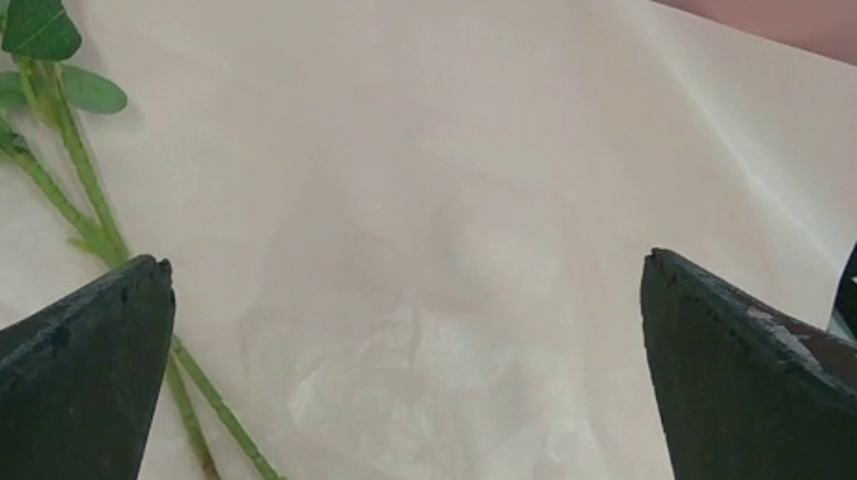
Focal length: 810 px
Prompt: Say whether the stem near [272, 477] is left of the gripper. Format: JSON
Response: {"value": true}

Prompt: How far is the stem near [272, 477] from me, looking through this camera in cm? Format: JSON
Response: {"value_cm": 30.0}

